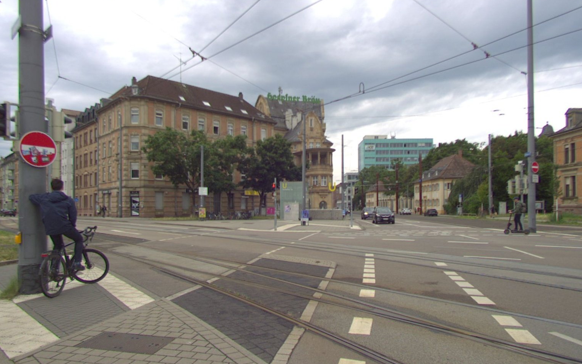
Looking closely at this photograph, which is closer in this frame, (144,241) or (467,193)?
(144,241)

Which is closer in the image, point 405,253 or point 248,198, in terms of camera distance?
point 405,253

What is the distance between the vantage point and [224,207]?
5773 cm

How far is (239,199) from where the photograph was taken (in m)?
59.7

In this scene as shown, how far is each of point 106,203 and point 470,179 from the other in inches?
2378

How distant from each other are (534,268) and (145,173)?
46928mm

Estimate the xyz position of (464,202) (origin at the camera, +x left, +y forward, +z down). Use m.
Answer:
(-30.55, 68.10, 3.54)

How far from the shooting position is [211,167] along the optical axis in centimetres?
5294

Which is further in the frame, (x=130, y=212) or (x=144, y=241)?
(x=130, y=212)

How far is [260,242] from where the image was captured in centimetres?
1644

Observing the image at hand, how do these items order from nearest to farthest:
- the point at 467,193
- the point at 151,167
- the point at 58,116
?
the point at 58,116 → the point at 151,167 → the point at 467,193

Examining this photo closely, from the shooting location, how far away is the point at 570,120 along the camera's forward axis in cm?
5100

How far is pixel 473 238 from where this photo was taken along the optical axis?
54.5 feet

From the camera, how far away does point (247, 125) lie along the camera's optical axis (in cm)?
6168

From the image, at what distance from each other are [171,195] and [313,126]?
1444 inches

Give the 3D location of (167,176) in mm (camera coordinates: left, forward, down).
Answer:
(14495, 44191, -637)

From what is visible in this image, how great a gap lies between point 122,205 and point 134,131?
9.52 metres

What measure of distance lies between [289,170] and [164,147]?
1937 cm

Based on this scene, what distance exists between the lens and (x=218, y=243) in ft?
51.3

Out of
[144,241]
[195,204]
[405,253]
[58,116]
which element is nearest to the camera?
[58,116]

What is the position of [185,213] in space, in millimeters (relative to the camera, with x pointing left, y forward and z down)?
(14839, 53150, 4249)

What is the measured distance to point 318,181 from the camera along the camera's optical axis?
233 ft

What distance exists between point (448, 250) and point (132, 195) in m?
44.2
